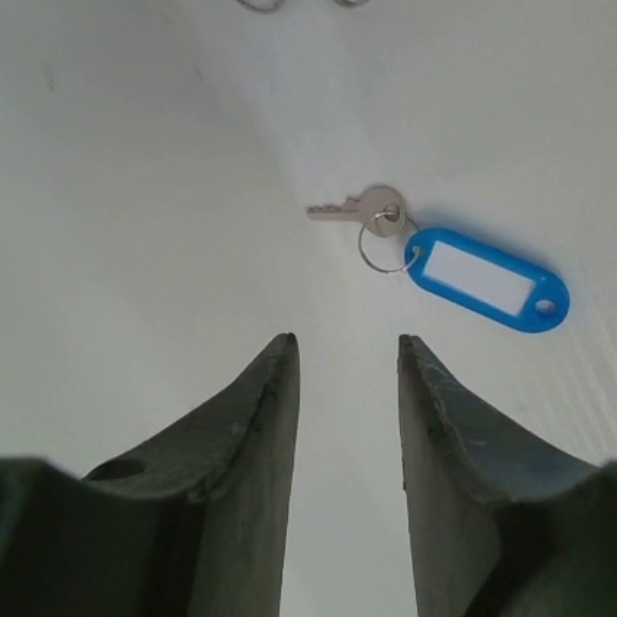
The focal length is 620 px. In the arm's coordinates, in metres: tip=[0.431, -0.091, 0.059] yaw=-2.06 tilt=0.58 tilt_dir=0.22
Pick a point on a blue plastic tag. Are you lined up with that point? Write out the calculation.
Blue plastic tag: pixel (490, 278)
Where the gripper would land: (406, 271)
Offset right in the image ≈ 0.025 m
Offset up in the image ≈ 0.001 m
Image right, in the arm's axes = (cos(yaw), sin(yaw)) = (cos(-2.06), sin(-2.06)) = (-0.470, -0.883)
Image up, in the arm's axes = (-sin(yaw), cos(yaw)) = (0.883, -0.470)
Move = offset right * image right + offset up * image up = 0.025 * (-0.470, -0.883) + 0.001 * (0.883, -0.470) = (-0.011, -0.023) m
Goal = tip + move = (0.431, -0.091) + (-0.011, -0.023) = (0.420, -0.114) m
Length of the move = sqrt((-0.011)^2 + (-0.023)^2) = 0.025 m
Lined up (within 0.02 m)? 0.025 >= 0.02, so no
